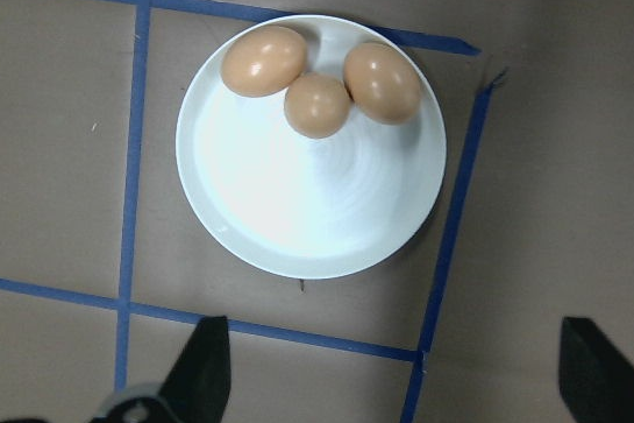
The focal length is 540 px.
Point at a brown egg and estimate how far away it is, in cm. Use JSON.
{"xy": [266, 58], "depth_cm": 33.0}
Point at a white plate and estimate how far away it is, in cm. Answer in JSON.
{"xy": [305, 208], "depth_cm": 38.4}
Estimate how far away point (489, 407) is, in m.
0.420
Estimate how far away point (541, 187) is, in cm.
37.3
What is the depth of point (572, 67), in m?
0.352
